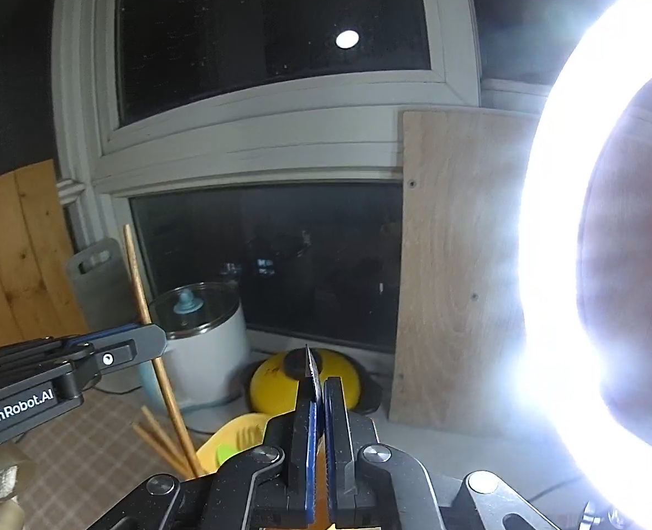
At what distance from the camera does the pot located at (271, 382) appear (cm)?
I'd estimate 40.3 cm.
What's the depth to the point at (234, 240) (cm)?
Roughly 59.8 cm.
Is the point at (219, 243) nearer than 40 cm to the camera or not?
No
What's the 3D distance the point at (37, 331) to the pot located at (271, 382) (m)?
Around 0.497 m.
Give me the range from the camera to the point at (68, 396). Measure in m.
Looks like 0.087 m.
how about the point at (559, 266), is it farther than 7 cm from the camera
Yes
